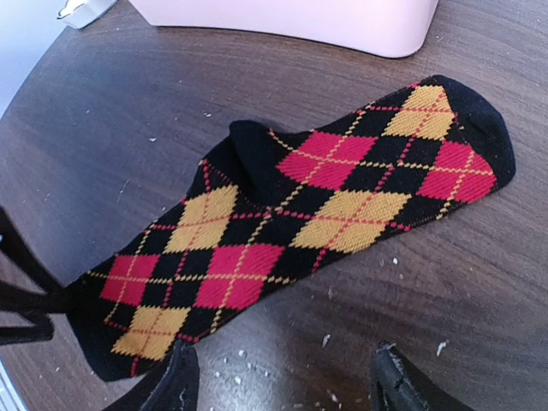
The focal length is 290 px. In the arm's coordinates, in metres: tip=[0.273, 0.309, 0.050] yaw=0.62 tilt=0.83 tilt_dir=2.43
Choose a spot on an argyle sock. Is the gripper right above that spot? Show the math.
Argyle sock: pixel (278, 205)
Spot straight below the gripper: (304, 347)
Offset right in the picture ~ -0.009 m
Offset up in the picture ~ 0.072 m
Picture right, in the arm's axes = (cos(yaw), sin(yaw)) = (cos(0.62), sin(0.62)) = (0.814, 0.581)
Picture up, in the arm's axes = (-sin(yaw), cos(yaw)) = (-0.581, 0.814)
Move = offset right * picture right + offset up * picture up = -0.009 * (0.814, 0.581) + 0.072 * (-0.581, 0.814) = (-0.049, 0.053) m
New position = tip + move = (0.273, 0.309) + (-0.049, 0.053) = (0.224, 0.362) m
Length of the move = sqrt((-0.049)**2 + 0.053**2) = 0.072 m
Lined up (within 0.02 m)? 0.072 >= 0.02, so no
